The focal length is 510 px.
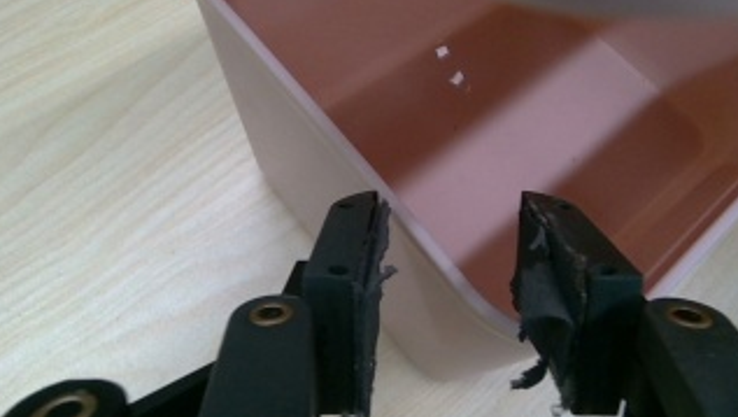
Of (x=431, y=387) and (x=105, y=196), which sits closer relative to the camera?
(x=431, y=387)

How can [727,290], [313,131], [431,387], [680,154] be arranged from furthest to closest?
[680,154] → [727,290] → [431,387] → [313,131]

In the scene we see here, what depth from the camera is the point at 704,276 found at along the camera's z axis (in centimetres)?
23.3

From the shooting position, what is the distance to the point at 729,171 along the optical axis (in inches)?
9.71

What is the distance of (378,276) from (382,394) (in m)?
0.139

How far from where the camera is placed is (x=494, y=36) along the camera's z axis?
0.288 metres

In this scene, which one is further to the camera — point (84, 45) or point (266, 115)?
point (84, 45)

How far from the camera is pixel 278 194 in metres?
0.241

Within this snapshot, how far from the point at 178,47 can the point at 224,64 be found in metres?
0.131

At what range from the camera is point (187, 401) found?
6.9 cm

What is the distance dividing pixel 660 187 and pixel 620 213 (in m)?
0.029

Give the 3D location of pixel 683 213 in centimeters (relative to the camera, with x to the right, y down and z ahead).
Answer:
(15.5, 0.2, 23.7)

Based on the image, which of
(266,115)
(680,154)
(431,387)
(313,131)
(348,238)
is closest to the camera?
(348,238)

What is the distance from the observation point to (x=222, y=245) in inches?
9.18

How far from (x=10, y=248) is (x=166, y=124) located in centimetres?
8.6

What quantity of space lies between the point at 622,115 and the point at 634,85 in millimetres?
24

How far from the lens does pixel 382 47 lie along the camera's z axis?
26.6cm

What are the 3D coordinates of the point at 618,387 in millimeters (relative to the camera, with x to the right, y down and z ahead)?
(38, 27, 74)

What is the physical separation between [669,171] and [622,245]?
0.180 ft

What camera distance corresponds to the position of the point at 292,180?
0.640ft

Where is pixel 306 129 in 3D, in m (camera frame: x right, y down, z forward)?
(-0.015, -0.019, 0.123)

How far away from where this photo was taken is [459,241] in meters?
0.236

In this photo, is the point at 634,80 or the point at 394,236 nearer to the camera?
the point at 394,236
